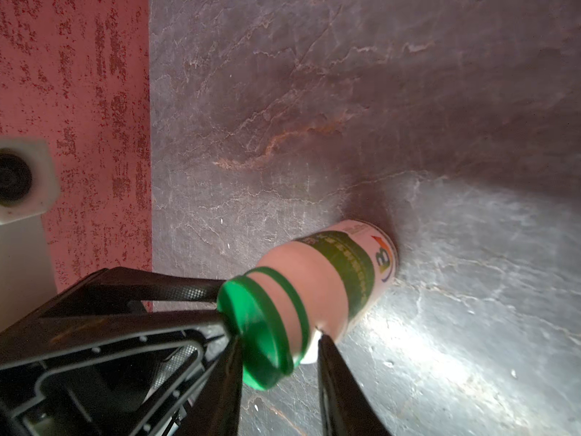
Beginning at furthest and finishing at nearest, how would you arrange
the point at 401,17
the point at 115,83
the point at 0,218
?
1. the point at 115,83
2. the point at 401,17
3. the point at 0,218

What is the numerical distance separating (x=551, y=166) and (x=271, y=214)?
0.593 ft

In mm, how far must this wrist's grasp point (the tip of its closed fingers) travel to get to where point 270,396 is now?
223

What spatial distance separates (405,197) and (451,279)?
4.9cm

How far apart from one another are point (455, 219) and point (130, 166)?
0.529 m

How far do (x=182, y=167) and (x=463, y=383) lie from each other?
359 mm

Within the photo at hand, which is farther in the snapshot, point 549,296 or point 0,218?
point 549,296

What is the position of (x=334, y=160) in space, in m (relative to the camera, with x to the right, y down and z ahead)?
(0.032, -0.040, 0.182)

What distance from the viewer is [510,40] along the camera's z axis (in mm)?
115

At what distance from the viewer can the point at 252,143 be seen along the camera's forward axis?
24.0 centimetres

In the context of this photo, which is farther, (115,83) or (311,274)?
(115,83)

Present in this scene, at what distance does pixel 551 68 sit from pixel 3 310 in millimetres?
255

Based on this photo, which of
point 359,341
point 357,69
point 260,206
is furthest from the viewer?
point 260,206

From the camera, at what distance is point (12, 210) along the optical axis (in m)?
0.092

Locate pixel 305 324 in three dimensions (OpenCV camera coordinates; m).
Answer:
(0.005, 0.037, 0.093)

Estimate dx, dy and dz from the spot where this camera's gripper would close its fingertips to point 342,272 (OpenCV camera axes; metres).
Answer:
(0.030, -0.025, 0.018)

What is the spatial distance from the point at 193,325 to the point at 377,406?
16.4 centimetres

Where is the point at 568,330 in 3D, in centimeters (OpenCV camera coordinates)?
(12.3, 4.7, 11.7)

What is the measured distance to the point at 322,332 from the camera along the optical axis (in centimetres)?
9.9

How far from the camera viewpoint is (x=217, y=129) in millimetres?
276

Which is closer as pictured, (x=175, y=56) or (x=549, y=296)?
(x=549, y=296)

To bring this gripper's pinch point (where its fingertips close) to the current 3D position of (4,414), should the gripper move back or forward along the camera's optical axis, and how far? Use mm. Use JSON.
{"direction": "back", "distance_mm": 19}

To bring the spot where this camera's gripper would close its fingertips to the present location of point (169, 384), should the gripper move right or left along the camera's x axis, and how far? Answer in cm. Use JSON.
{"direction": "left", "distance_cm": 4.2}

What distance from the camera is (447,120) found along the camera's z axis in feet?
0.441

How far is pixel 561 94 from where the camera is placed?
107 mm

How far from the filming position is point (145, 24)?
41.4 centimetres

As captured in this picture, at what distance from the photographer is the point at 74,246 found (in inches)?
17.11
